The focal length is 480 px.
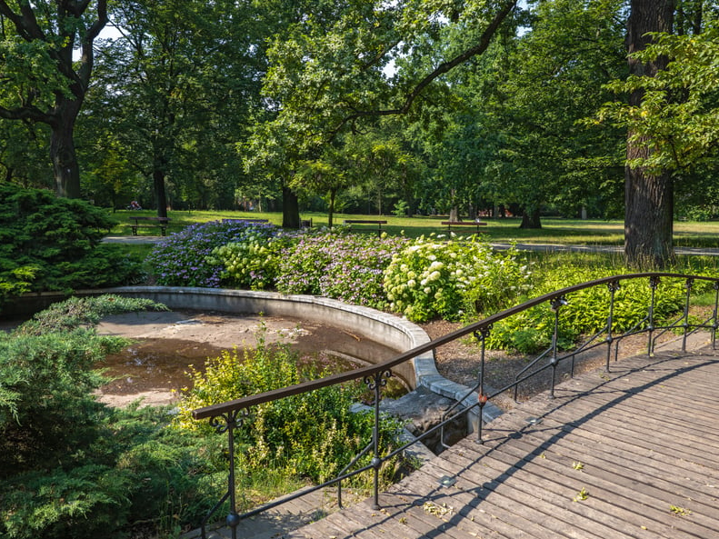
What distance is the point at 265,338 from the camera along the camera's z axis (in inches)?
356

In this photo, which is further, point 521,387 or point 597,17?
point 597,17

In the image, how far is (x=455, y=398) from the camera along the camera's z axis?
17.9 feet

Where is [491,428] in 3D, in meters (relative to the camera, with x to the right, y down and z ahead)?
(1.18, 1.43, 4.30)

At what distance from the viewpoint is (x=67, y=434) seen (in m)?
2.76

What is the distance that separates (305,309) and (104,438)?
771 cm

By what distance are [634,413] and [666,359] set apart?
2.18 m

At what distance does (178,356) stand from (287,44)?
8.48 metres

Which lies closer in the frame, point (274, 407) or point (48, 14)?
point (274, 407)

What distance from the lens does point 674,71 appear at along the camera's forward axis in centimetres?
794

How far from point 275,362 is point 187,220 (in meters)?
29.0

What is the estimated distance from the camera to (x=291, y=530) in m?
3.02

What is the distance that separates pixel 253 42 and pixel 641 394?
23942 mm

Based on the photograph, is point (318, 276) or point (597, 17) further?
point (597, 17)

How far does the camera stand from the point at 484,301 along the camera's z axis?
8687 millimetres

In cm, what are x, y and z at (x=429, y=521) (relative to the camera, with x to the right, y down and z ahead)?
(45, 161, 305)

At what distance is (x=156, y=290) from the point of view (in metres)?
11.5

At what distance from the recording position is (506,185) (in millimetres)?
24405

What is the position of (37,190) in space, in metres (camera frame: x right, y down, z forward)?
(-7.66, -1.88, 11.50)

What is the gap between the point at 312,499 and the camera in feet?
12.5

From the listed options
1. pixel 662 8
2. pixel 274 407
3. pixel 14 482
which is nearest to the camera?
pixel 14 482

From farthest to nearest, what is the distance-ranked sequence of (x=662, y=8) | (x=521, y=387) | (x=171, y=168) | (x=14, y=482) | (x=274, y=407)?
(x=171, y=168) > (x=662, y=8) > (x=521, y=387) > (x=274, y=407) > (x=14, y=482)

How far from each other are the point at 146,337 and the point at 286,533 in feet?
23.9
